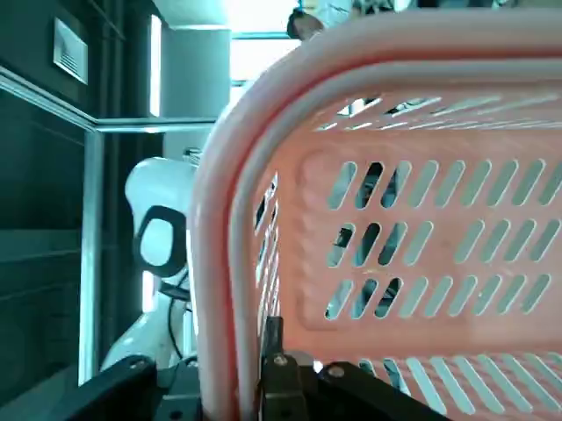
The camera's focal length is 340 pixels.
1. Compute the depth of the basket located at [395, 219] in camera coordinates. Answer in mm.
229 millimeters
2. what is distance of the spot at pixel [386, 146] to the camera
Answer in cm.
23.2 centimeters
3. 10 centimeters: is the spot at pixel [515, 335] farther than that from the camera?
yes
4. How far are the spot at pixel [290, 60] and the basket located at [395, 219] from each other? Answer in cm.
17.7 centimeters
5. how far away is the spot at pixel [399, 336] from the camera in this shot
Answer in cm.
24.1 centimeters
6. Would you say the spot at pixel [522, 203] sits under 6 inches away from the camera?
no
